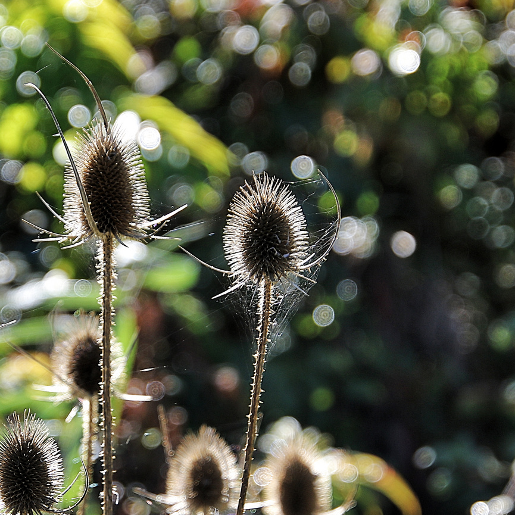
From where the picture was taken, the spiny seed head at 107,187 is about 716 millimeters away.
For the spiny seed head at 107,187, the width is 48 millimeters.
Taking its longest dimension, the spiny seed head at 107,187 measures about 67 millimeters.
